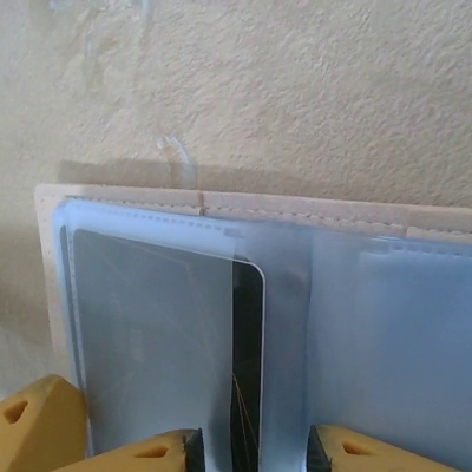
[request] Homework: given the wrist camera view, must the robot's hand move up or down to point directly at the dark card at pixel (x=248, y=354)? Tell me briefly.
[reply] It has to go up to point at the dark card at pixel (x=248, y=354).
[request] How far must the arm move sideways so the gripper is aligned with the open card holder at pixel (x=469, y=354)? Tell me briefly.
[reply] Probably 3.2 centimetres to the right.
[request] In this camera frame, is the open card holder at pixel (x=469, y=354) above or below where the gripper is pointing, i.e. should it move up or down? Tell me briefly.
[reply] In the picture, up.
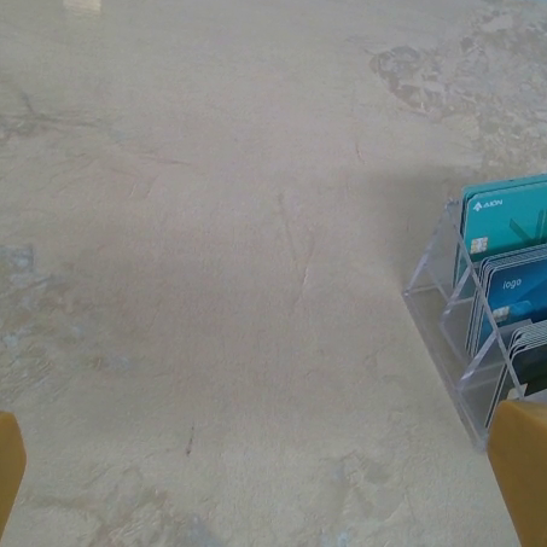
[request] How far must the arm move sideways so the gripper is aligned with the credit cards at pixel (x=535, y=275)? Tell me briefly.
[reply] Probably 14.6 centimetres to the right.
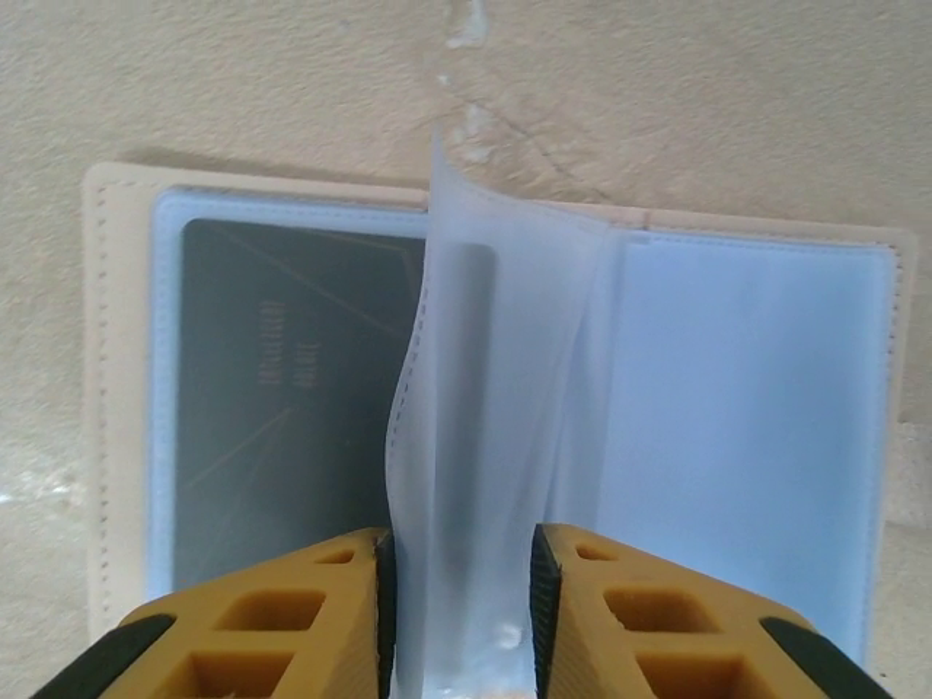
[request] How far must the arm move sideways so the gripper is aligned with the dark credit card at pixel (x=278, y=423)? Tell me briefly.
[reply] Probably 3.7 centimetres to the left.
